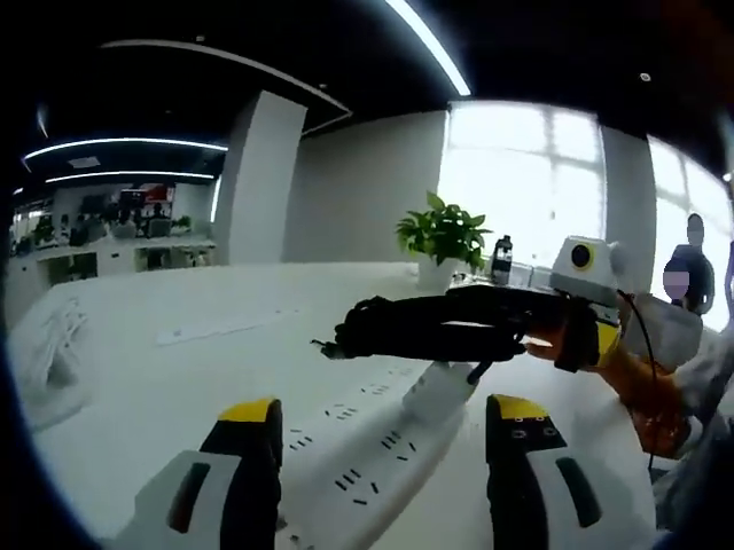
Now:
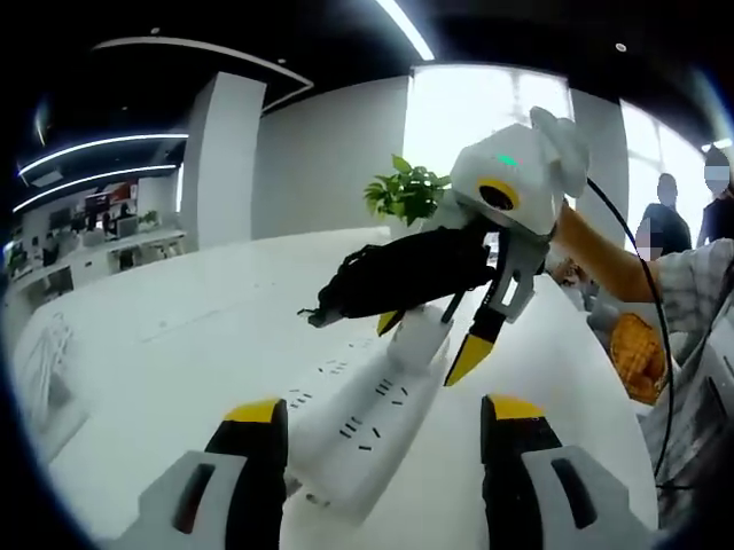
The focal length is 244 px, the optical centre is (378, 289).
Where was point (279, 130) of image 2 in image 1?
[318, 155]
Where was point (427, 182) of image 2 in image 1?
[459, 221]
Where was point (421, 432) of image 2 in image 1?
[424, 488]
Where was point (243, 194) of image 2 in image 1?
[278, 215]
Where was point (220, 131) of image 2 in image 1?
[260, 149]
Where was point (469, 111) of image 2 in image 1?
[504, 149]
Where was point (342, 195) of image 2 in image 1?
[375, 227]
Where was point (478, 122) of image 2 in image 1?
[513, 160]
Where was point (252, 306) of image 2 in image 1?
[270, 332]
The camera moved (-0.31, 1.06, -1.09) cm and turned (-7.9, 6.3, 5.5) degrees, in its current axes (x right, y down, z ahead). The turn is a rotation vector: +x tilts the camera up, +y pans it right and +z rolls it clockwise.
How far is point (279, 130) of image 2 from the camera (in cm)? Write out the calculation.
Match in image 1: (318, 155)
Lens distortion: too large to triangulate
Depth ~ 269.6 cm
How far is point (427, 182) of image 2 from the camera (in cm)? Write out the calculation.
Match in image 1: (459, 221)
Lens distortion: too large to triangulate
Depth ~ 86.9 cm
